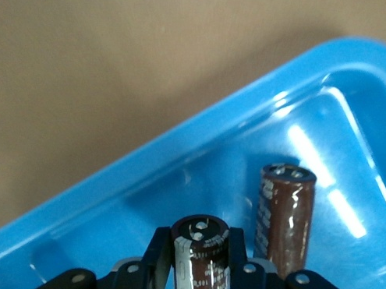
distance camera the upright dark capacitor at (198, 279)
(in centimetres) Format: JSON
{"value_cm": 14.0}
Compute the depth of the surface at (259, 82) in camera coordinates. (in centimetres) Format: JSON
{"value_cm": 13.3}
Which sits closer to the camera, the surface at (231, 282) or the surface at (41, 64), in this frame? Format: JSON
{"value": "surface at (231, 282)"}
